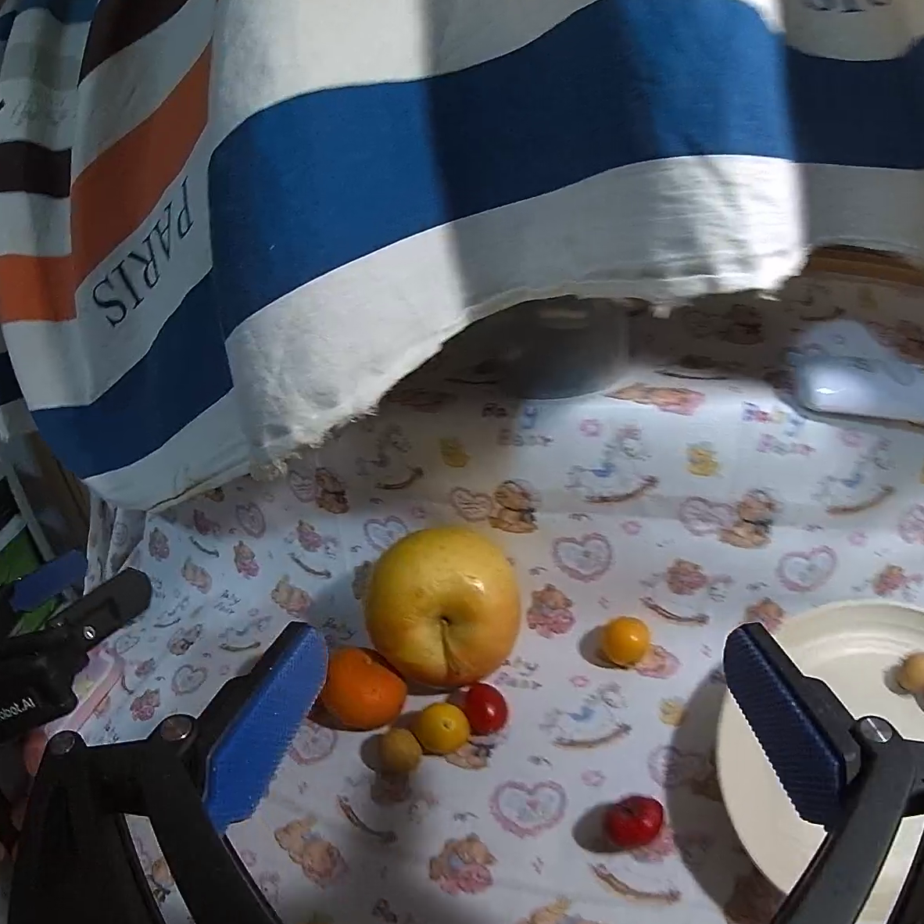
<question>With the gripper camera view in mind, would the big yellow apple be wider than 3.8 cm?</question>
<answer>yes</answer>
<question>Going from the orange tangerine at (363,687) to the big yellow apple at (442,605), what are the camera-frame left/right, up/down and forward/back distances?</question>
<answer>right by 4.3 cm, up by 4.5 cm, forward by 0.9 cm</answer>
